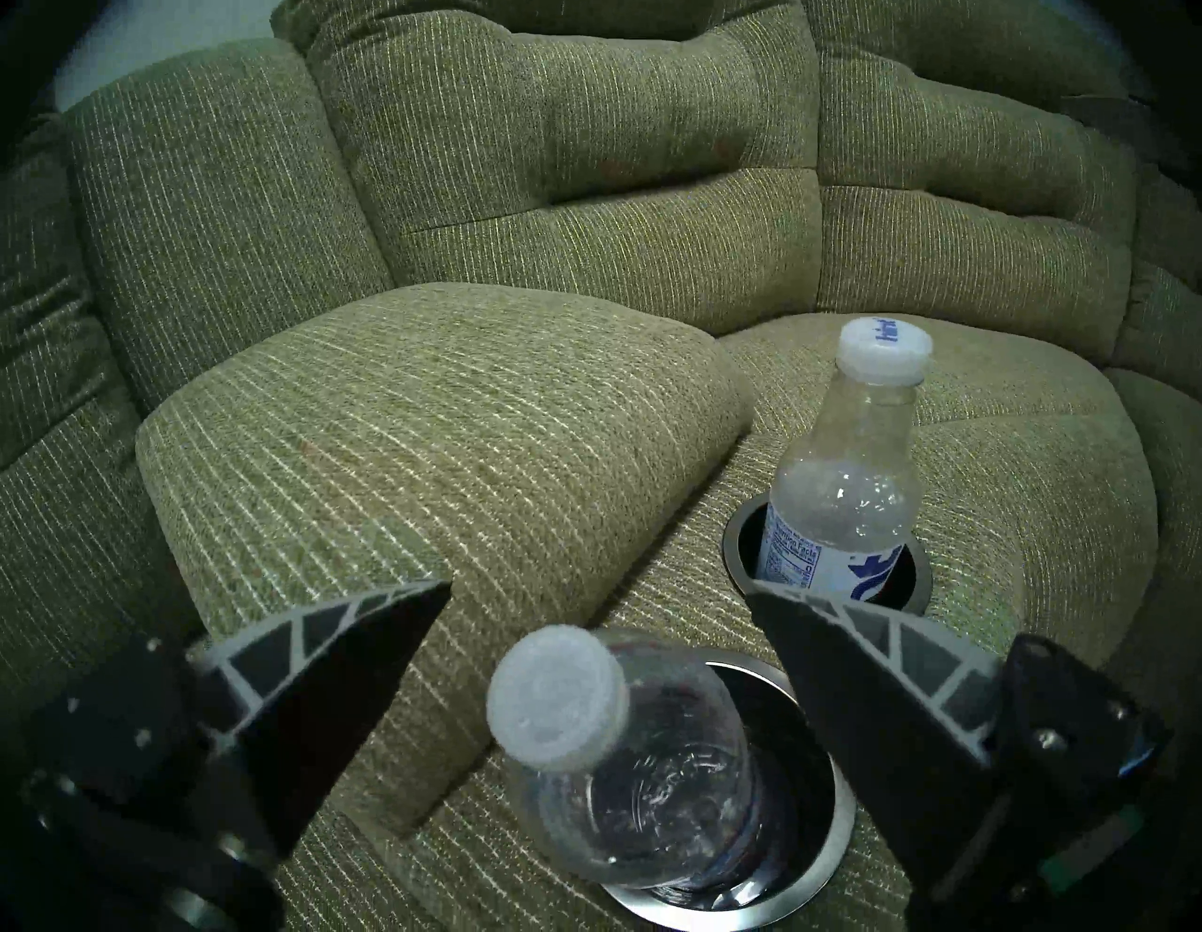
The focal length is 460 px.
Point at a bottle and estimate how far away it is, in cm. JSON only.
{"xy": [845, 500], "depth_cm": 18.6}
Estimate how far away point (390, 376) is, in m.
0.233
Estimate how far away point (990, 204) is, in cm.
62.0
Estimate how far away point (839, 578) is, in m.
0.200
